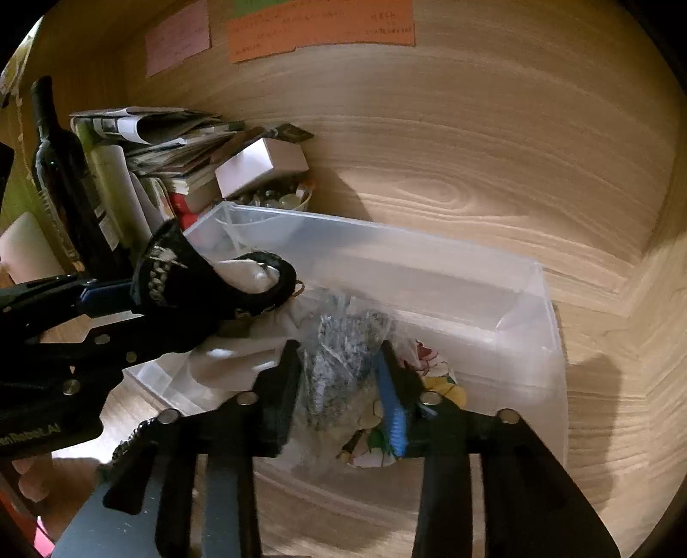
**Question:** Is point [298, 360] more distant from the camera than 50 mm? Yes or no?
**Answer:** Yes.

**Question:** Report the depth value at point [422, 247]. Tell me briefly.
**Answer:** The distance between the lens and point [422, 247] is 169 mm.

**Question:** Of point [195, 84] and point [339, 485], which is a longer way from the camera? Tell me briefly.
**Answer:** Of point [195, 84] and point [339, 485], the more remote from the camera is point [195, 84].

**Question:** Please determine how far apart point [339, 485] and point [456, 71] are. Tell me briefly.
**Answer:** The distance of point [339, 485] from point [456, 71] is about 322 mm.

